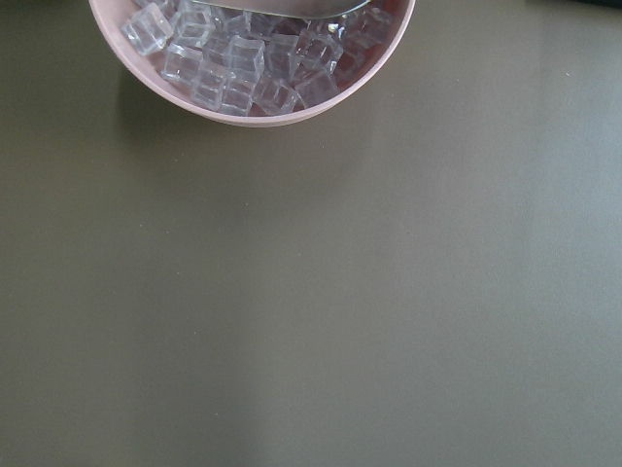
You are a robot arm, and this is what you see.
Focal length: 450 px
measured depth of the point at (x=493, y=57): 37 centimetres
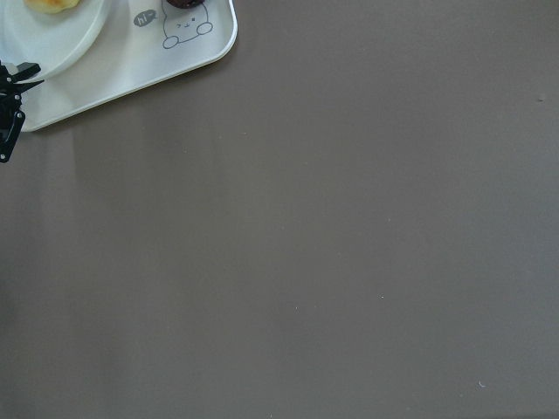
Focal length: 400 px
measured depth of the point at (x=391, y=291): 37 centimetres
